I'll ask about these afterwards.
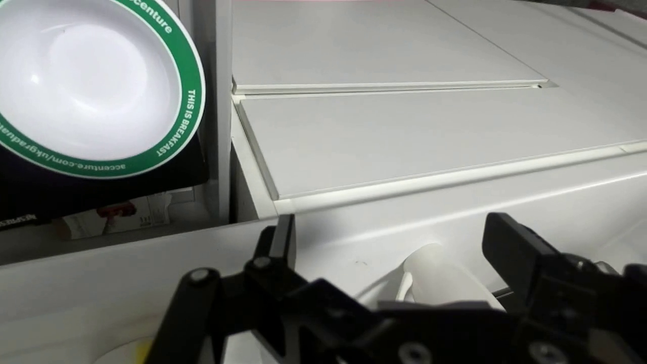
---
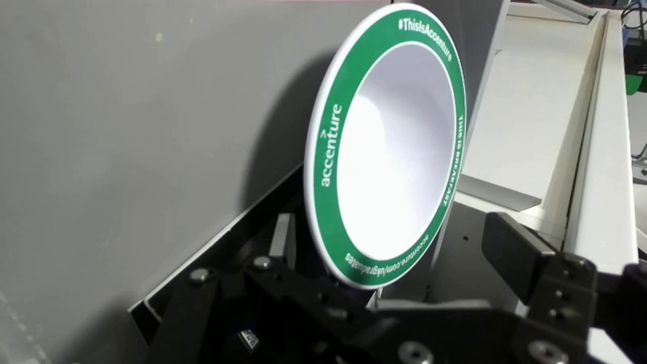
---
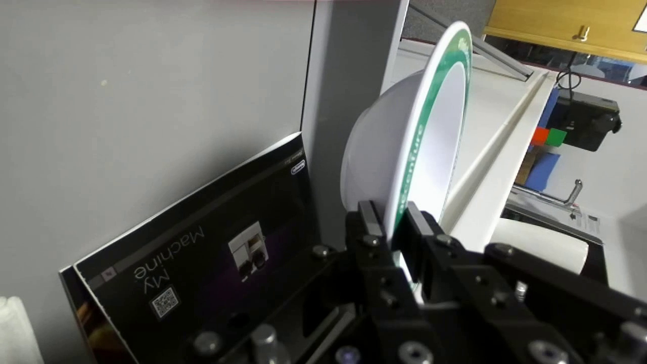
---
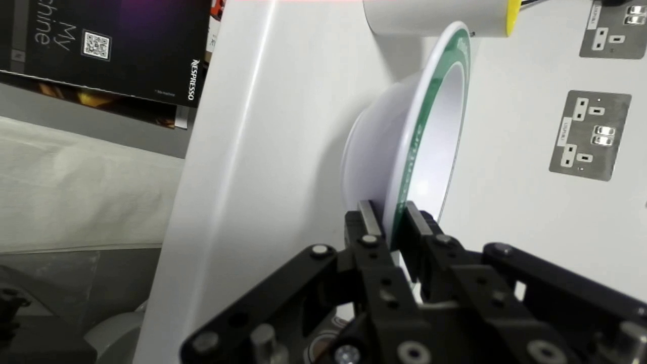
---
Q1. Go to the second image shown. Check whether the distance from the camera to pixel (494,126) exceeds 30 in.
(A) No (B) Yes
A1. A

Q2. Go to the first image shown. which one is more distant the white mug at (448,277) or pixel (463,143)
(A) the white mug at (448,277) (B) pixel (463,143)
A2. B

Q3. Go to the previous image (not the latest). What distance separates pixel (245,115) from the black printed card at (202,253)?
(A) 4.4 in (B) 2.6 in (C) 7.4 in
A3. A

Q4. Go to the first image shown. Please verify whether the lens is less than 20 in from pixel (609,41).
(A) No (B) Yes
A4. A

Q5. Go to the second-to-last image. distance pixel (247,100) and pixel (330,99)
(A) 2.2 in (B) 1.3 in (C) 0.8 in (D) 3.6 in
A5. D

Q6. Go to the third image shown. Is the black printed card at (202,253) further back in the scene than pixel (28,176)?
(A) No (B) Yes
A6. B

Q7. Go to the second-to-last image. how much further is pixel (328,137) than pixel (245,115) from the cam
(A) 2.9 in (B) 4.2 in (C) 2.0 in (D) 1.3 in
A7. A

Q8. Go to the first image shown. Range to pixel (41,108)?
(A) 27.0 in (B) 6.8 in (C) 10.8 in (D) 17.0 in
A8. C

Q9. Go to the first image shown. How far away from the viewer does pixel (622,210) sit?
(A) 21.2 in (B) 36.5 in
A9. A

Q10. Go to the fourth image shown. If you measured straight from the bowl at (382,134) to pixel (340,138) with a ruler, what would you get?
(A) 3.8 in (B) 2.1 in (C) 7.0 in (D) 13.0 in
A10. A

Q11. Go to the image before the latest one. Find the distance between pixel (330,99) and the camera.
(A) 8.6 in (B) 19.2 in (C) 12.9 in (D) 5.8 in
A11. C

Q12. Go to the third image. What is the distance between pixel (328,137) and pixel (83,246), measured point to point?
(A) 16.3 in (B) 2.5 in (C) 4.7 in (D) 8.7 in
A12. D

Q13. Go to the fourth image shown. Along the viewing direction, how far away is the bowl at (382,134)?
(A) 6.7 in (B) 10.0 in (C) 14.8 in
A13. A

